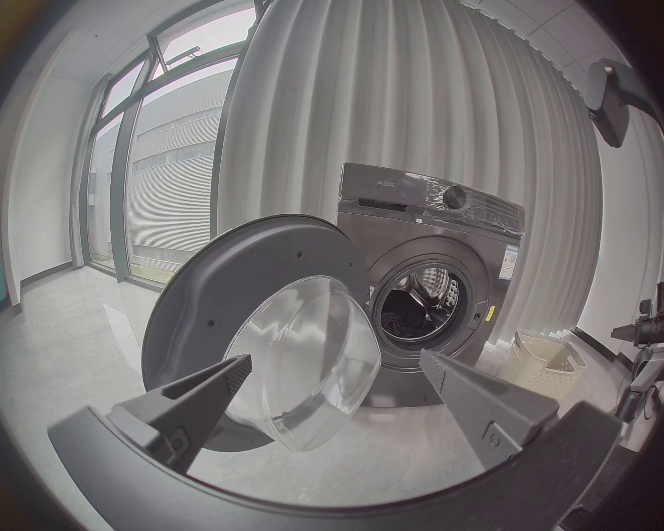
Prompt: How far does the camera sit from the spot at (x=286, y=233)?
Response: ~20.4cm

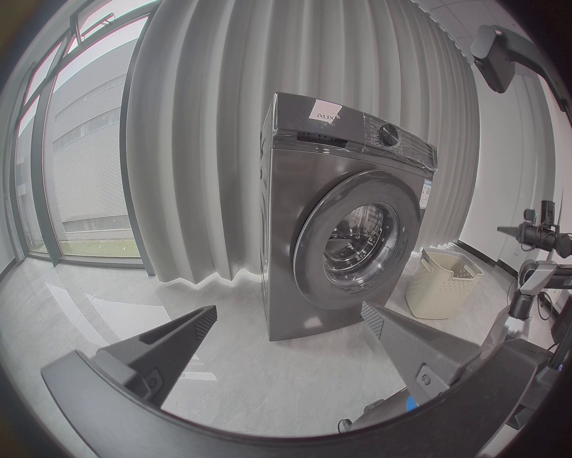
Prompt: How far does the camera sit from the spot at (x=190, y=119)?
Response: ~53.8cm

